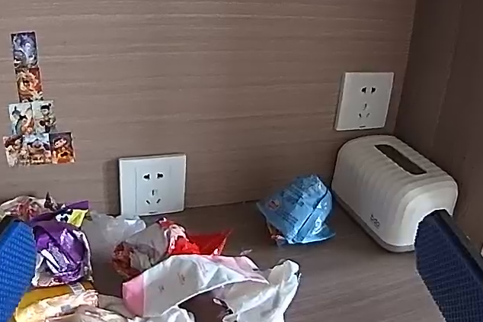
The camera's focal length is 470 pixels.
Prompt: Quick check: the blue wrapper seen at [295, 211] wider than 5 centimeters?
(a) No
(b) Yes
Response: b

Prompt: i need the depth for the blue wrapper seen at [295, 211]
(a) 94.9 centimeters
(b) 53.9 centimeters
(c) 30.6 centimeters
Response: b

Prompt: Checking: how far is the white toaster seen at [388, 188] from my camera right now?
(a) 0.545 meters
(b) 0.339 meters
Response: a

